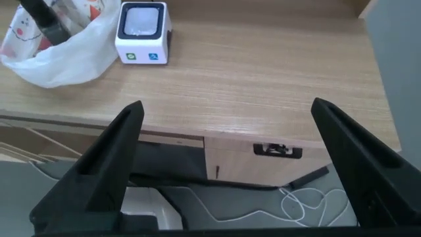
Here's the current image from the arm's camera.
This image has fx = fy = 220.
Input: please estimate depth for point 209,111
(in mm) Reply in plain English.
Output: Looking through the camera, point 209,111 is about 382 mm away.
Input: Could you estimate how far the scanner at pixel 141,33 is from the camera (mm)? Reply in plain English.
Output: As far as I can tell, the scanner at pixel 141,33 is 385 mm from the camera.
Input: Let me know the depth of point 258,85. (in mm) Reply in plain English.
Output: The camera's distance to point 258,85 comes out to 411 mm.
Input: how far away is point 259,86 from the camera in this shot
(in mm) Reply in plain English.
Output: Looking through the camera, point 259,86 is about 409 mm away.
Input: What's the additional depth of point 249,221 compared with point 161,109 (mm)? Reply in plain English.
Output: Seen from the camera, point 249,221 lies further off than point 161,109 by about 557 mm.
